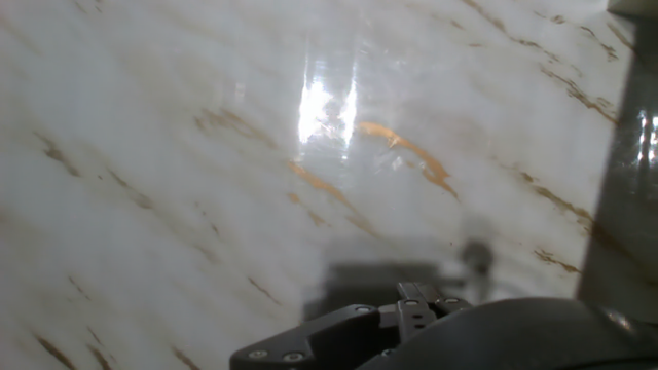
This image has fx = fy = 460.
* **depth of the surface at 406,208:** 0.417 meters
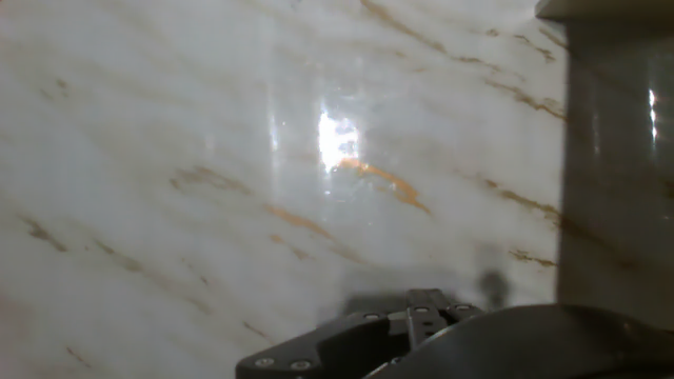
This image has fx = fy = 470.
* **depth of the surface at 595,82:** 0.451 meters
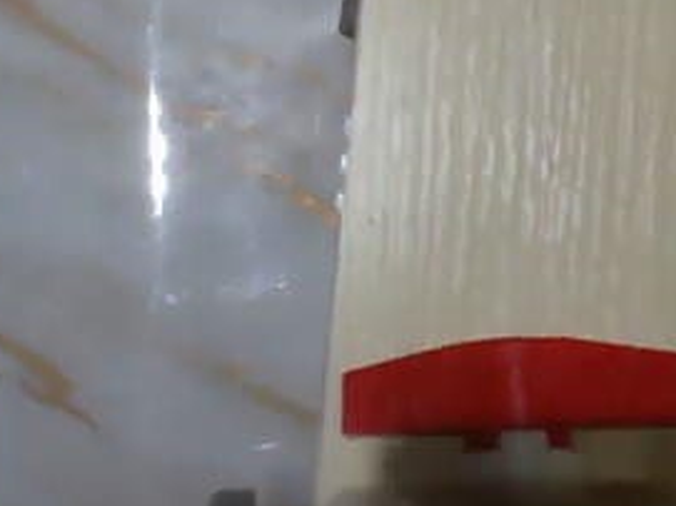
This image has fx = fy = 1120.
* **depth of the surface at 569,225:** 0.249 meters
